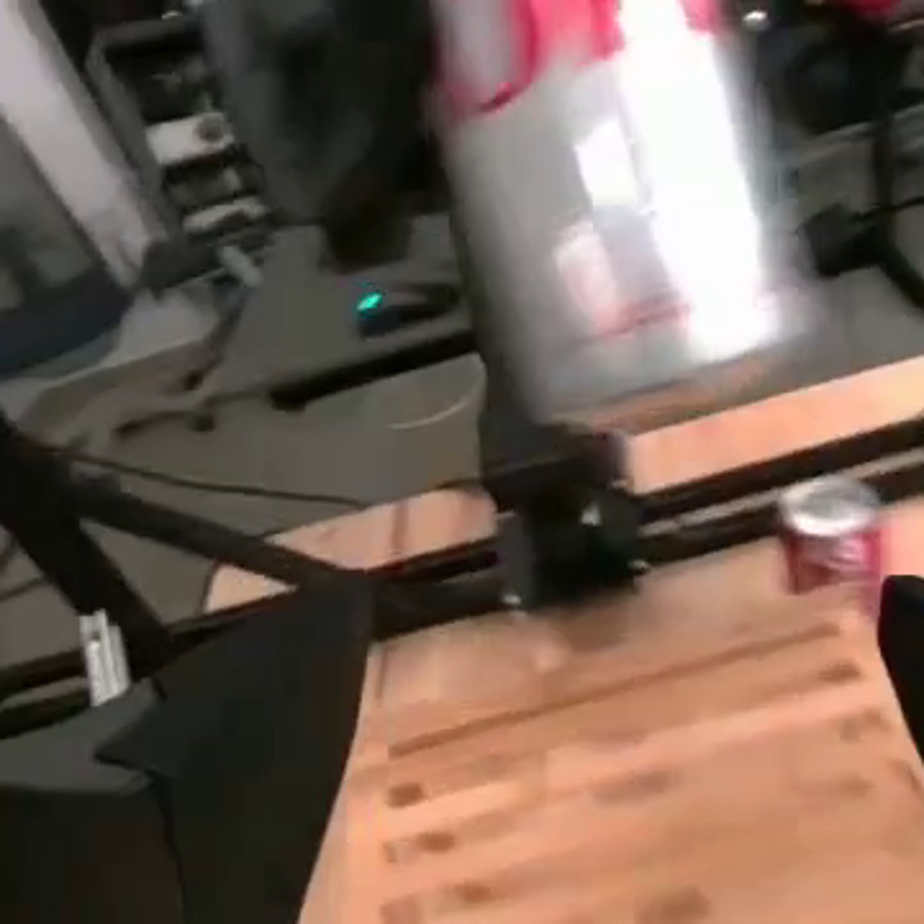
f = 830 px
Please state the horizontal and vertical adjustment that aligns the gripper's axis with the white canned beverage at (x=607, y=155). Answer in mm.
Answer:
3 millimeters left, 55 millimeters up.
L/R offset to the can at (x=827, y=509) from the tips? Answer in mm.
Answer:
150 millimeters right.
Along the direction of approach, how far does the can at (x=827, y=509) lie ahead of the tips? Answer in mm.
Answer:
About 378 millimeters.
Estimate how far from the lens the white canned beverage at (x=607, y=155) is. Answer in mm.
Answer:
About 169 millimeters.
